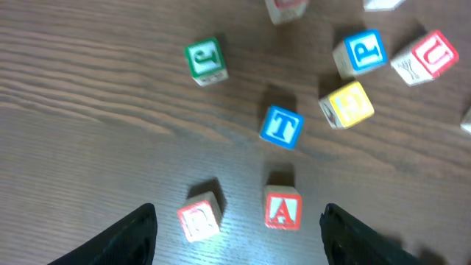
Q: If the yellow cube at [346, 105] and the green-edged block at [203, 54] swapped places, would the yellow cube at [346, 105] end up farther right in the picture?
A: no
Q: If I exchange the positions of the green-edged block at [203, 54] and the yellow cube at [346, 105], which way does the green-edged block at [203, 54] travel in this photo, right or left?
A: right
